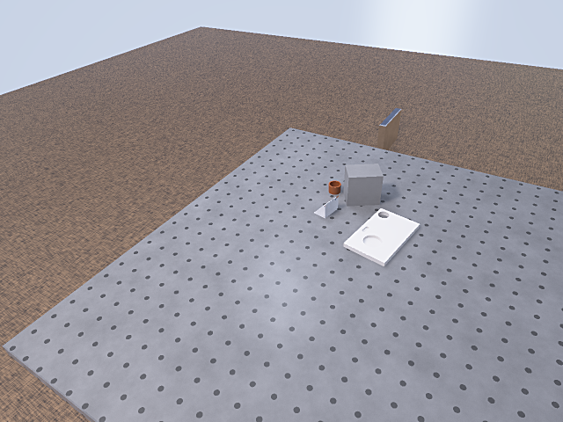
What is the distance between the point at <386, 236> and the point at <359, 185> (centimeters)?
14.3

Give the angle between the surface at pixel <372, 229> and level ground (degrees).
1

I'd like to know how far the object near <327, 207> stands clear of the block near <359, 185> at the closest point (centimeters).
2.4

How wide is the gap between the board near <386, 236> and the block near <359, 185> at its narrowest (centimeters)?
2.6

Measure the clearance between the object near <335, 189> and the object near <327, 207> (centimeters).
4.1

